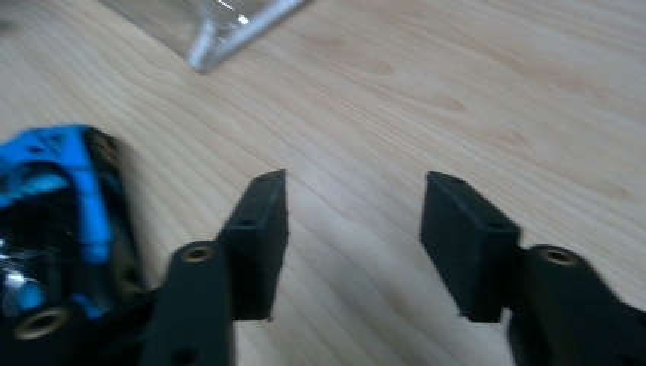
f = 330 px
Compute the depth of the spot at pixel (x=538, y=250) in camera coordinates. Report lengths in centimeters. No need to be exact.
7 centimeters
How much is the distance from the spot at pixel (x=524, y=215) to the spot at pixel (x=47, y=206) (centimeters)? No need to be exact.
20 centimeters
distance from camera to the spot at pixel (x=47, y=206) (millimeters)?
128 millimeters
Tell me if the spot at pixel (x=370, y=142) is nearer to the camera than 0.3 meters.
yes
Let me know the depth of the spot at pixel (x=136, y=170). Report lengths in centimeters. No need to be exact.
17 centimeters
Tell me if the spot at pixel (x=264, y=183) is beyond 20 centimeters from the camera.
no
